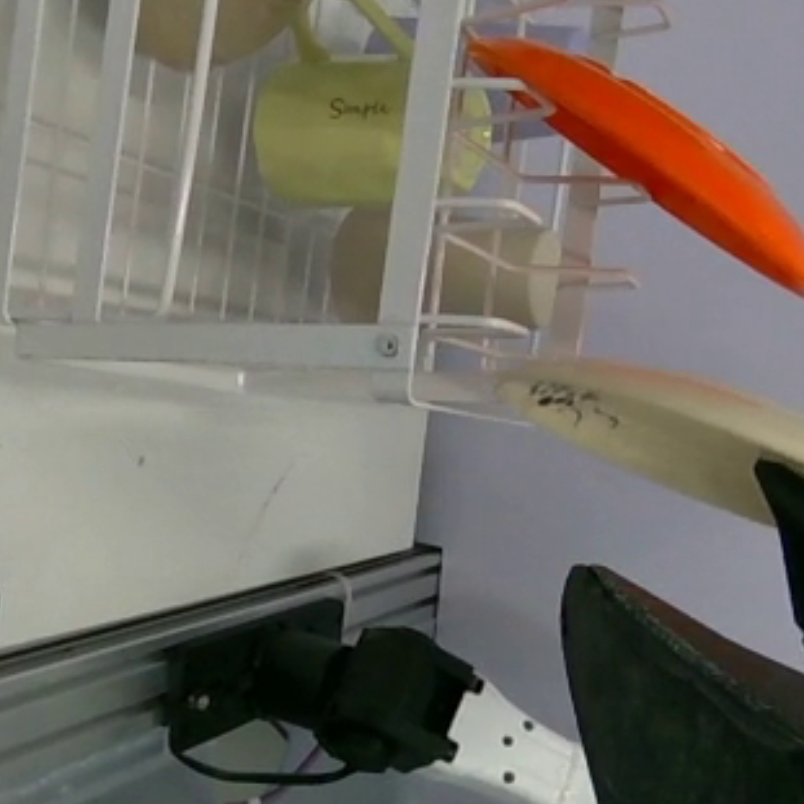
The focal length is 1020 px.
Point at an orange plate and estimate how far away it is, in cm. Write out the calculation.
Pixel: (608, 117)
Opposite edges: (635, 182), (682, 117)
Size in pixels = √((682 - 635)² + (182 - 117)²) = 80 px
Physical size ≈ 2.4 cm
Distance = focal length × physical size / size in pixels = 1020 × 2.4 / 80 = 30.6 cm
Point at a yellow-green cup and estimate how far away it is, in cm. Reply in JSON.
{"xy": [327, 130], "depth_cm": 53.3}
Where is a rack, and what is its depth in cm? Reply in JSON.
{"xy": [130, 246], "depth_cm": 54.5}
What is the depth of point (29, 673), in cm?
53.1
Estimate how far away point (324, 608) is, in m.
0.777
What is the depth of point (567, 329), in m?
0.447
